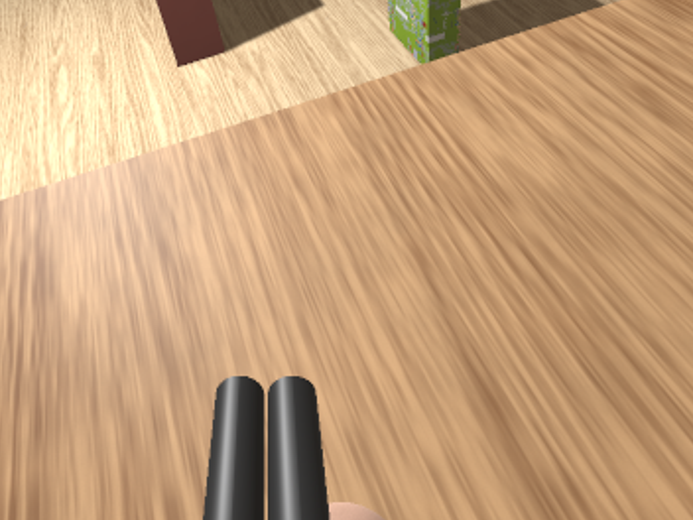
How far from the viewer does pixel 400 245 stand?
431 millimetres

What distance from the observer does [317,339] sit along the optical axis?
15.24 inches

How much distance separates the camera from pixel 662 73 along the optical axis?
20.56 inches

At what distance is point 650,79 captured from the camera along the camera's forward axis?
519mm

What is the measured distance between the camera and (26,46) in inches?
91.39

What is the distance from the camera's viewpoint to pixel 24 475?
34.2 centimetres

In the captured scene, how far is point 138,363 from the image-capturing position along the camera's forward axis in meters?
0.39

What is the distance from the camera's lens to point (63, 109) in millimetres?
1984

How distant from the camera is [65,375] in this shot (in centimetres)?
38.5
